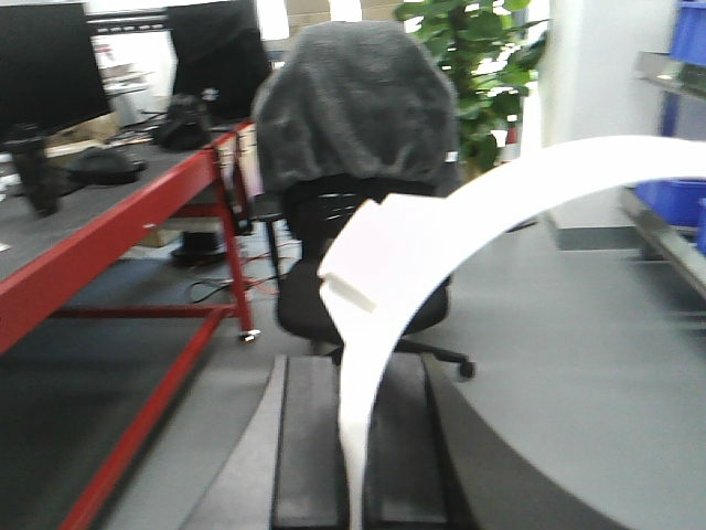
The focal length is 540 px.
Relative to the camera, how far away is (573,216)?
8.123ft

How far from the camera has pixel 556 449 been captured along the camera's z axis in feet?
4.960

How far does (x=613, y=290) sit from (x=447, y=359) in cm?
90.7

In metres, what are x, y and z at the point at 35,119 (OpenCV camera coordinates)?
(-0.826, -0.326, 1.410)

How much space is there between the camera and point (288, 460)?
80 mm

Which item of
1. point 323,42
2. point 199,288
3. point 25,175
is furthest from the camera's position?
point 199,288

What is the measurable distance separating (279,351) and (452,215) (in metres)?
2.009

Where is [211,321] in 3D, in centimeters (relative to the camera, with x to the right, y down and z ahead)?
(-53.9, 28.1, 202.3)

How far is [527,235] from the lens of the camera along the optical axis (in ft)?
9.147

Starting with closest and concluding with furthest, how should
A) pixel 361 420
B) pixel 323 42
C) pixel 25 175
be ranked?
1. pixel 361 420
2. pixel 25 175
3. pixel 323 42

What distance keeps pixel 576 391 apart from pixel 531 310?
481mm

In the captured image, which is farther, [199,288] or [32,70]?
[199,288]

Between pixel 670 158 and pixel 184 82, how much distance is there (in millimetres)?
2181

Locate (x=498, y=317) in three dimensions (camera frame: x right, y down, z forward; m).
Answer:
(0.552, 0.278, 2.131)

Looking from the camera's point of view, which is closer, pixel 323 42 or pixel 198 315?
pixel 323 42

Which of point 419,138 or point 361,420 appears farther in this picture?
point 419,138

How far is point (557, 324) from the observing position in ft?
6.730

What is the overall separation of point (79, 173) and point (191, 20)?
759 mm

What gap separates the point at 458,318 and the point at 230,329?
92.2 cm

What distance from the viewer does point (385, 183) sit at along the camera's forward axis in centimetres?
175.6

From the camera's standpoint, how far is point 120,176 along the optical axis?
1489 mm

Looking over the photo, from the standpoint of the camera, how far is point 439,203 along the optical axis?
0.332 feet

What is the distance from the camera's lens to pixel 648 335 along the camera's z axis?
1.951 meters
